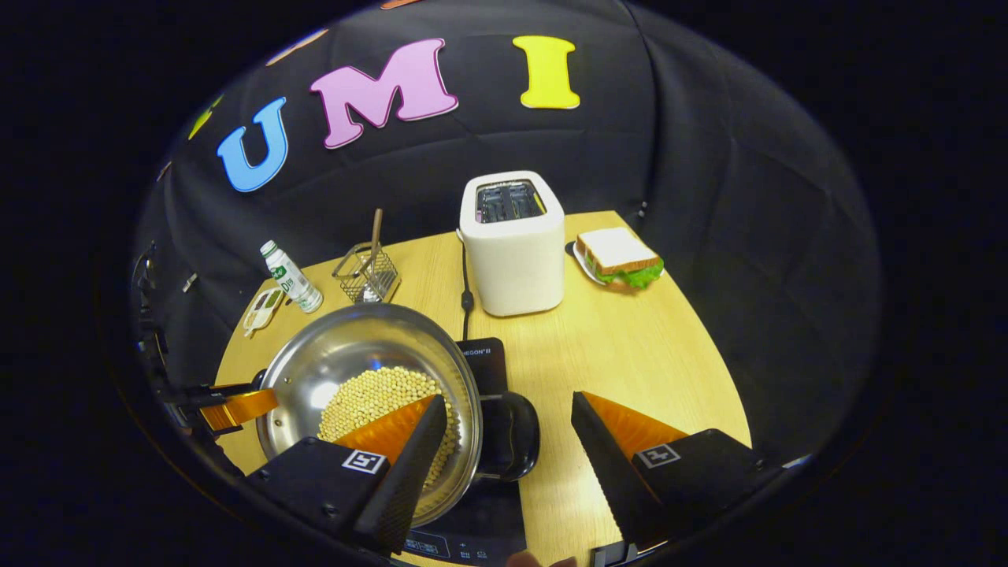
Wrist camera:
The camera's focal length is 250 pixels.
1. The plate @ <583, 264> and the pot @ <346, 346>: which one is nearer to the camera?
The pot
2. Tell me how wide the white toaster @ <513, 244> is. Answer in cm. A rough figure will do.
11 cm
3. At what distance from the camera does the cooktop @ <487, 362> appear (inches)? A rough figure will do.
11 in
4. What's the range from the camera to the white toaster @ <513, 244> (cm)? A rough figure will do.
27 cm
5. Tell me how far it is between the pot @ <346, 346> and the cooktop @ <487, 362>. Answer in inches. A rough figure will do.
7 in
